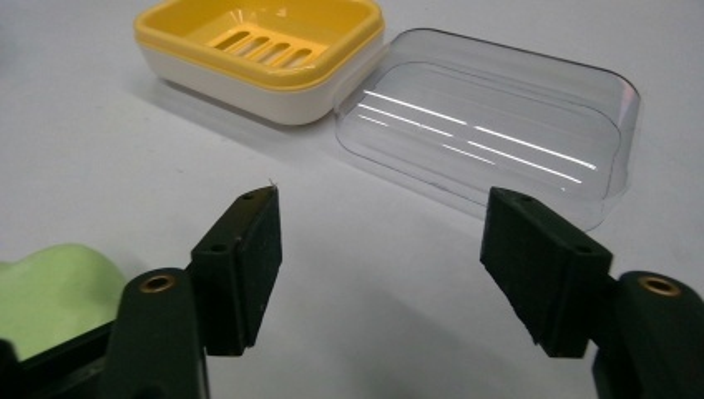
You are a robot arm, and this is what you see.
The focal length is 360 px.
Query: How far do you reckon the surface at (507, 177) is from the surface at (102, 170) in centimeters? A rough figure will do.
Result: Straight line: 20 cm.
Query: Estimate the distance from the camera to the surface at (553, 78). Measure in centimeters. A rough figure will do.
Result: Somewhere near 21 cm.
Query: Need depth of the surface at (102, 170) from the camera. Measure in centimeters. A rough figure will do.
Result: I'd say 18 cm.
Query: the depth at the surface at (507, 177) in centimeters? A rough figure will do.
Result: Around 17 cm.
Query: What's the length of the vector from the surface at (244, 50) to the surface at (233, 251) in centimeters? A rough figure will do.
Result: 20 cm or so.
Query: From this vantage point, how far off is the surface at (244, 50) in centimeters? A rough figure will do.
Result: Looks like 24 cm.
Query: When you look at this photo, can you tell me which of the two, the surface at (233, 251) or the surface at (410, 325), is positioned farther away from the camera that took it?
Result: The surface at (410, 325) lies farther out.
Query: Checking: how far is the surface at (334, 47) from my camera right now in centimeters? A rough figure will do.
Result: Roughly 18 cm.
